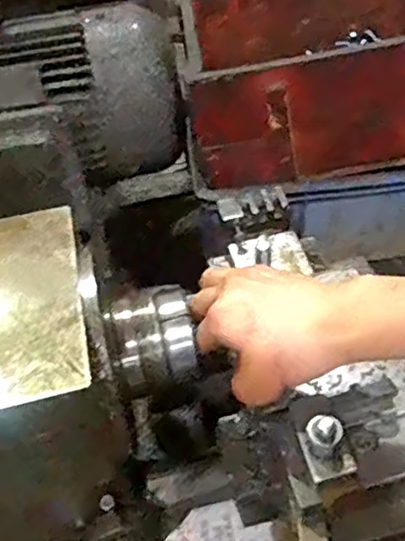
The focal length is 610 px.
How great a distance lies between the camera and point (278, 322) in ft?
1.193

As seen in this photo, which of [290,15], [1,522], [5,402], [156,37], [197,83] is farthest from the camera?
[290,15]

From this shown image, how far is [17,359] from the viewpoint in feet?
1.171

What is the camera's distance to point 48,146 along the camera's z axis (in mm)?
597

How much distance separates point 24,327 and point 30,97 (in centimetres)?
32.8

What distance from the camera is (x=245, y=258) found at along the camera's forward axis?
1.930ft

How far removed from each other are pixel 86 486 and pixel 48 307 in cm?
17.7

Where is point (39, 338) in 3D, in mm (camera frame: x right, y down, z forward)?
(-95, 40, 367)

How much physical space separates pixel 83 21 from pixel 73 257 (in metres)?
0.364

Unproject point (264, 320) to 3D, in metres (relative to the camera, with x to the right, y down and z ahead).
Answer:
(0.037, 0.029, 0.366)

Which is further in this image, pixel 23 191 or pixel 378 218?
pixel 378 218

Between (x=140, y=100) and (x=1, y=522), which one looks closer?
(x=1, y=522)

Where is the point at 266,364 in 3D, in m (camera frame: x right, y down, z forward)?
(0.038, 0.056, 0.369)

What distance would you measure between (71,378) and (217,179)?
36.5 cm

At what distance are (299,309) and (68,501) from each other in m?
0.253

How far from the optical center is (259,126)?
0.630 m

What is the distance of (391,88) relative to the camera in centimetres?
62.3

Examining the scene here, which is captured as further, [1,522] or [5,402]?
[1,522]

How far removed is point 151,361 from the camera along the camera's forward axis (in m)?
0.424

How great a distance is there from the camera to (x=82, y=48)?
2.072ft

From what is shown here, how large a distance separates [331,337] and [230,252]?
24.9 centimetres

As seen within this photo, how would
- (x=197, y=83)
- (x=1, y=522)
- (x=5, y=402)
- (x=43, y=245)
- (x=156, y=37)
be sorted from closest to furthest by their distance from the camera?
1. (x=5, y=402)
2. (x=43, y=245)
3. (x=1, y=522)
4. (x=197, y=83)
5. (x=156, y=37)

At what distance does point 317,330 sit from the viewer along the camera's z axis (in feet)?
1.176
